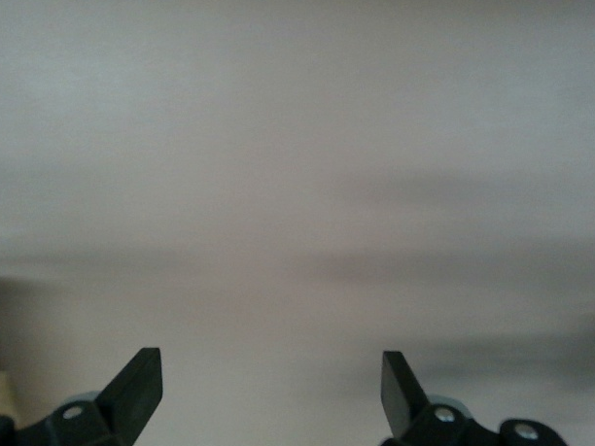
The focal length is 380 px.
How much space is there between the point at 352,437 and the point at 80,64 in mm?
536

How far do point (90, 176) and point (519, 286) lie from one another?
495 mm

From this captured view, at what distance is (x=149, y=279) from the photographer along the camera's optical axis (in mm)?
427

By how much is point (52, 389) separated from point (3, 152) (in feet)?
0.946

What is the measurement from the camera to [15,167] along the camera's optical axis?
15.44 inches

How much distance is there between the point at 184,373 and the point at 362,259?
25.7 centimetres

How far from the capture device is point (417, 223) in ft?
1.359

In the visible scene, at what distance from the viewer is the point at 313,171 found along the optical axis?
0.398m

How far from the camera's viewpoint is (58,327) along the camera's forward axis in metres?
0.441

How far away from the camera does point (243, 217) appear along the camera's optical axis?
410 millimetres

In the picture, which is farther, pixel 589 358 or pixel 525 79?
pixel 589 358

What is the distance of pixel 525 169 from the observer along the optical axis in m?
0.401

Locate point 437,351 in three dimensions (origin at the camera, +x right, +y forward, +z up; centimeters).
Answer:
(17.2, 45.7, -15.7)

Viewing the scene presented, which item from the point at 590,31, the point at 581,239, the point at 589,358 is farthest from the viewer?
the point at 589,358

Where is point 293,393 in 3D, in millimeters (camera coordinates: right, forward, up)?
(-5, 469, -212)

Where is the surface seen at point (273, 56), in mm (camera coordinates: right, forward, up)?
(-23, 368, 164)

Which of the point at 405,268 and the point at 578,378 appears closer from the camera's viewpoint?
the point at 405,268

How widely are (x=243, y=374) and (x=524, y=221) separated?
374 mm

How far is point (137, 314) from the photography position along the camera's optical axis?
0.438 m

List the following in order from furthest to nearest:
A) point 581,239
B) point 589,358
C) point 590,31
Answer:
1. point 589,358
2. point 581,239
3. point 590,31

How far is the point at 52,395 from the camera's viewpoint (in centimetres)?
46.5

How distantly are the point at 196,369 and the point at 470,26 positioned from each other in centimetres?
48.2

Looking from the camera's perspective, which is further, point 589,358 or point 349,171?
point 589,358
